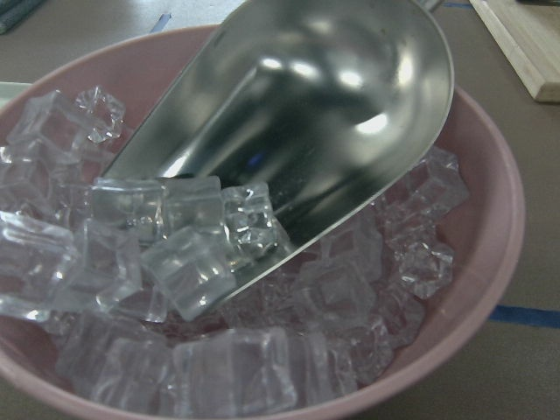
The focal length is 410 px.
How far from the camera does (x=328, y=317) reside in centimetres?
15.5

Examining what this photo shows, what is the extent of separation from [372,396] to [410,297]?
2.76 inches

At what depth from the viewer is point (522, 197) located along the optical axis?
142 mm

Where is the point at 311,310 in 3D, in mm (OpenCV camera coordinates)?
(12, 38, 157)

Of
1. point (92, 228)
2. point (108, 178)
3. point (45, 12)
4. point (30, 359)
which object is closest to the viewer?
point (30, 359)

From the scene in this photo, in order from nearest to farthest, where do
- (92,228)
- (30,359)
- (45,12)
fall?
(30,359) → (92,228) → (45,12)

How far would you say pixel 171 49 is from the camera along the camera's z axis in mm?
215

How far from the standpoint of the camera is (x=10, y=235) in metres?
0.138

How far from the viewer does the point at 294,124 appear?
0.181 m

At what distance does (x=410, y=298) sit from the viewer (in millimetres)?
162

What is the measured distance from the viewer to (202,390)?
0.381 ft

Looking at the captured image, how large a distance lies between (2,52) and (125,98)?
283 millimetres

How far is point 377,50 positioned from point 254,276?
0.109 m

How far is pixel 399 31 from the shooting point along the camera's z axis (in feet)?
0.556

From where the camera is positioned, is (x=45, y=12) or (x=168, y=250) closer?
(x=168, y=250)

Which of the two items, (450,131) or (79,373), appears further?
(450,131)

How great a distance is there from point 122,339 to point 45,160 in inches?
3.26

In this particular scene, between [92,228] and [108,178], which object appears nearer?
[92,228]

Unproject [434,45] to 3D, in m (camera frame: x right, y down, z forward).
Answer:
(0.062, -0.067, 0.163)

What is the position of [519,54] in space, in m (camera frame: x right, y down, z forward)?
(0.217, -0.143, 0.368)

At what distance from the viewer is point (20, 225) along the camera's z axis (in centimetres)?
14.3

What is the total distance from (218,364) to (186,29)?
0.561 ft

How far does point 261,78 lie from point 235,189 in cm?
5.1
